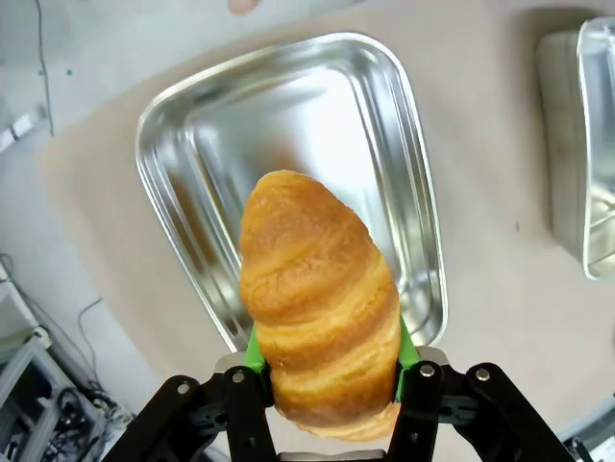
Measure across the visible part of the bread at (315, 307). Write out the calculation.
True span ≈ 4.8 cm
Edge pixels: (254, 326), (395, 284)
Span in the image = √((395 - 254)² + (326 - 284)²) = 147 px
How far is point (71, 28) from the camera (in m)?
0.847
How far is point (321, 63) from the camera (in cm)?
17.4
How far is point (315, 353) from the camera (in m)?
0.102
